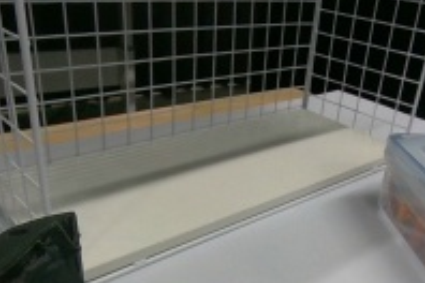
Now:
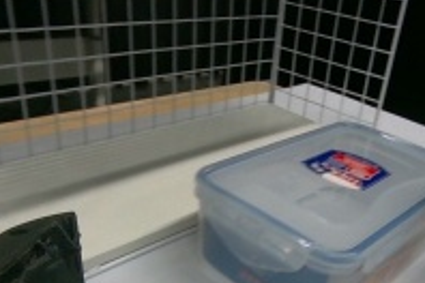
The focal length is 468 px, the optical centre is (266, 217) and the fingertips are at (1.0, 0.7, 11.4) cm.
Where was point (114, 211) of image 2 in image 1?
[157, 207]
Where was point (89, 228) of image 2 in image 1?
[132, 223]
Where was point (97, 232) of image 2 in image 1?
[140, 227]
